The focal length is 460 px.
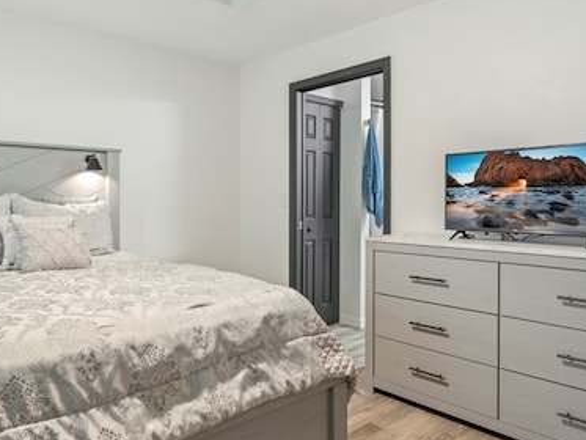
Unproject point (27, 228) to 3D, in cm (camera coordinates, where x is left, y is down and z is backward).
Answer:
(153, 5, -247)

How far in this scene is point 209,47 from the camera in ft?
13.1

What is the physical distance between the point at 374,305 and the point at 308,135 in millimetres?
1870

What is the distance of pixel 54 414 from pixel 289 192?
319 centimetres

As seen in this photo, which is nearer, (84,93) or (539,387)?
(539,387)

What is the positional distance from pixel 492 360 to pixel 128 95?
3.19 metres

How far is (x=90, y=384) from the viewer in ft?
4.03

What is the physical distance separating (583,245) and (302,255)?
2.16 m

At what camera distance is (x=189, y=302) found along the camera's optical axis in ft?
5.46

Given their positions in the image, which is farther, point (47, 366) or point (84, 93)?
point (84, 93)

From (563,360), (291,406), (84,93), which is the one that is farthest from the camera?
(84,93)

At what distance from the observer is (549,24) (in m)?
2.74

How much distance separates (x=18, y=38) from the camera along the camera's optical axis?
9.88 ft

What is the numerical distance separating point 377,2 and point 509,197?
5.04 ft

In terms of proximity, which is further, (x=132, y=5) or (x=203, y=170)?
(x=203, y=170)

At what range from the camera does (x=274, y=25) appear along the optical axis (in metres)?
3.53

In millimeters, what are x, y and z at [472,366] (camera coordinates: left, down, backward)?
(-920, 769, -2626)

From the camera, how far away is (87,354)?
1247 mm

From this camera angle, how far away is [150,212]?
388cm

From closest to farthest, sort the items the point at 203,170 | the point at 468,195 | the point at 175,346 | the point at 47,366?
the point at 47,366
the point at 175,346
the point at 468,195
the point at 203,170

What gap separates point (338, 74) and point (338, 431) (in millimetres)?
2697

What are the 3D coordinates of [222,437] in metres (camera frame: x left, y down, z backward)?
(0.25, 0.73, -1.57)

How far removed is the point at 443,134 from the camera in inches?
126
